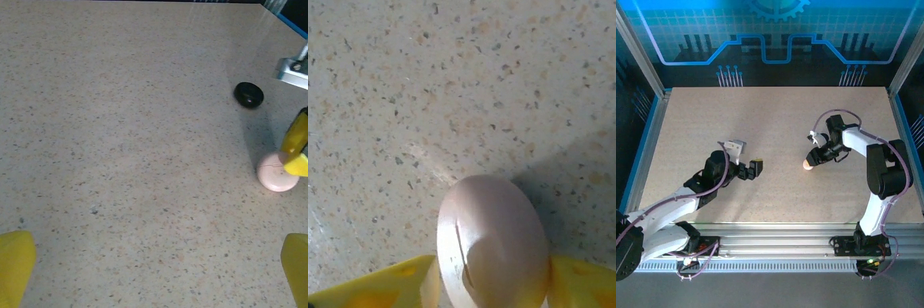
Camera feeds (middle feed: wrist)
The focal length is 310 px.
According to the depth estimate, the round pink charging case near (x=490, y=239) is 9 centimetres from the camera.
